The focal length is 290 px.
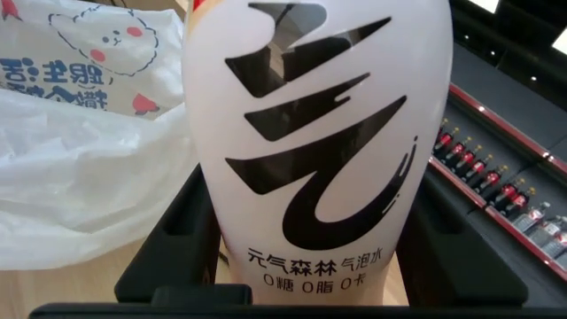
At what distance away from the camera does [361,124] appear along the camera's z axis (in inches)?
2.37

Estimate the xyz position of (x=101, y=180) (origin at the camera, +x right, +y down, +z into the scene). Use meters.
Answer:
(-0.098, 0.011, 0.156)

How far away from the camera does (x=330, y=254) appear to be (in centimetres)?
7.7

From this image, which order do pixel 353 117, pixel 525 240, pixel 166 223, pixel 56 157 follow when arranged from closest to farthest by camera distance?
pixel 353 117, pixel 166 223, pixel 56 157, pixel 525 240

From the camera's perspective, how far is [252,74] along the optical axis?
5.7 centimetres

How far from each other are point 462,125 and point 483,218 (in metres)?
0.532

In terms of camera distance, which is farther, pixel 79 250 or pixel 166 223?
pixel 79 250

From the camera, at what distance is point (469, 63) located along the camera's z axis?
5.664 feet

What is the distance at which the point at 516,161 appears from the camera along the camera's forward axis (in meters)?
1.484

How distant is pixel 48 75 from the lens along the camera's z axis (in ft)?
1.003

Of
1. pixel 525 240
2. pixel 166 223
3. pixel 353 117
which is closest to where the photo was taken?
pixel 353 117

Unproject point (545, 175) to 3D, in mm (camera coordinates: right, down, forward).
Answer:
(1321, 83, 1429)

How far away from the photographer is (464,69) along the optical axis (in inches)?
67.37

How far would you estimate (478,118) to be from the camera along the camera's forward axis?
5.165ft

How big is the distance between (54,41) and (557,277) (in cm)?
212.2

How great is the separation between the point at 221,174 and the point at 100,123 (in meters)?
0.112

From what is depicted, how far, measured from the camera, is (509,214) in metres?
1.450

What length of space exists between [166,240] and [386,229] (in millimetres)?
59

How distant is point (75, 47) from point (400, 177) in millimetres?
341

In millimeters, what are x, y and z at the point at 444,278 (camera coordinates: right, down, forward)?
(38, 28, 67)

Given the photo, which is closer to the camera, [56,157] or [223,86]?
[223,86]

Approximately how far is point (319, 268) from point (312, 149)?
0.119 feet
